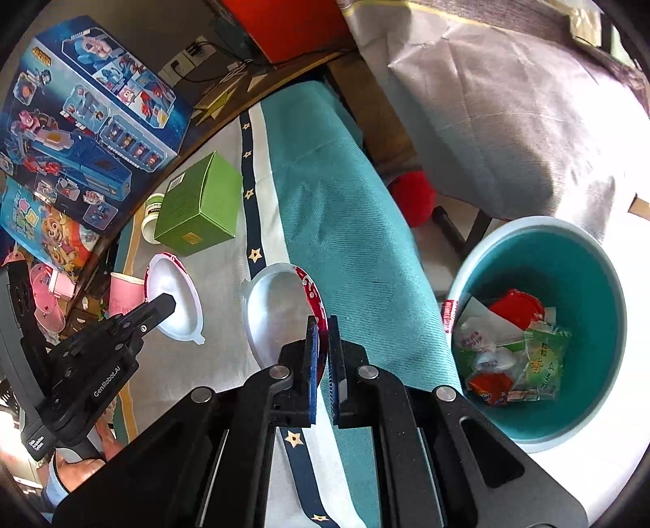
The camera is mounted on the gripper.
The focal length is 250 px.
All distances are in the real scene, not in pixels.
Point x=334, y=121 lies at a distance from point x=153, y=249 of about 14.5in.
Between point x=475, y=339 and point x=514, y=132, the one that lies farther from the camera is point x=475, y=339.
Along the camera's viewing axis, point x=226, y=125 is 16.2in out.
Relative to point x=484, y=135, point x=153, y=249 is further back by 5.7in.
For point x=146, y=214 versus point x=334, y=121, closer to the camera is point x=334, y=121.
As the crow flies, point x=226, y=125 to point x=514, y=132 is 18.8in.
